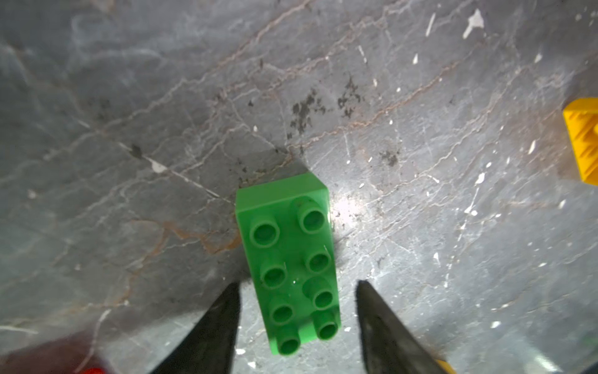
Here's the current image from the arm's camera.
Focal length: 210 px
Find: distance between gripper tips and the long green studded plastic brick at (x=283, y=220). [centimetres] 4.6 centimetres.
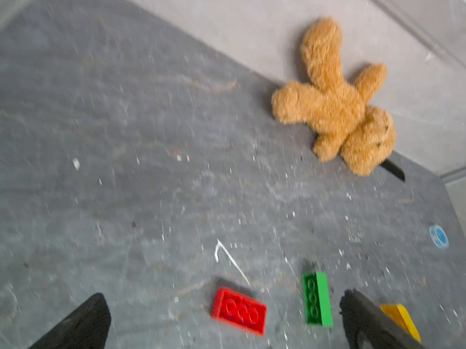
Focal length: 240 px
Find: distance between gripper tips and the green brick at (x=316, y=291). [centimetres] 30.2 centimetres.
